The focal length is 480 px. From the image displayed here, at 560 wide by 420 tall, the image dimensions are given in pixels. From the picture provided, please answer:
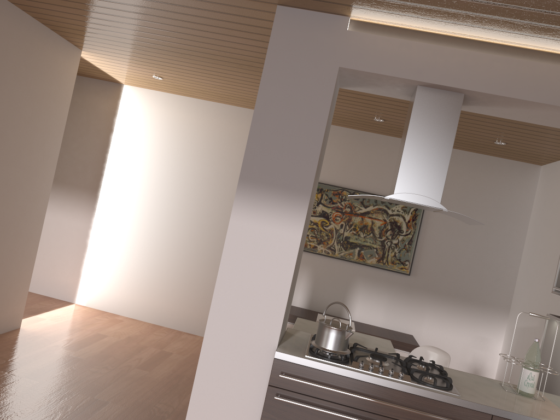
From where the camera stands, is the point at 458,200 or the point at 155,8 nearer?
the point at 155,8

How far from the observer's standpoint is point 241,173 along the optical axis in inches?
103

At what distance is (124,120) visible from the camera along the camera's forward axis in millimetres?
5820

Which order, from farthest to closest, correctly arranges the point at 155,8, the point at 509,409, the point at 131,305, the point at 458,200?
the point at 131,305
the point at 458,200
the point at 155,8
the point at 509,409

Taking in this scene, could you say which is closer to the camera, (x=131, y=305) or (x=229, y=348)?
(x=229, y=348)

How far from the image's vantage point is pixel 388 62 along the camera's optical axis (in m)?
2.55

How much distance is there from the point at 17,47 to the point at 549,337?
15.0ft

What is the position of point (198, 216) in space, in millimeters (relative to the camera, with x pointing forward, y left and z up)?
(5673, 956, -80)

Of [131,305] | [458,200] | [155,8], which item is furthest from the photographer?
[131,305]

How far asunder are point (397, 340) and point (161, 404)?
2384mm

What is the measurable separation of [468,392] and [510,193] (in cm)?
333

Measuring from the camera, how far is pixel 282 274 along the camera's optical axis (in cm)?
258

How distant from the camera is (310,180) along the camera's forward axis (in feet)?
8.45

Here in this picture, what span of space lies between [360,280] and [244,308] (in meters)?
3.03

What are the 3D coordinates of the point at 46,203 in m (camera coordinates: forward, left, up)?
(4.58, 2.21, 0.06)

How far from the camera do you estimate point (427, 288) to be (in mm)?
5328

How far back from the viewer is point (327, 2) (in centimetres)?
246

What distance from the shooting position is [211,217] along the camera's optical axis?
565 cm

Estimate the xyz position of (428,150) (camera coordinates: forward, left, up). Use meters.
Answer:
(2.58, -0.79, 0.32)

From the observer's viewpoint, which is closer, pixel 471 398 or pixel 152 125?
pixel 471 398

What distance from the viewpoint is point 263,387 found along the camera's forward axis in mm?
2574

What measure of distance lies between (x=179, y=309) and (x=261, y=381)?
10.8 ft

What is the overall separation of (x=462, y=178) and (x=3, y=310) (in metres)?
4.74
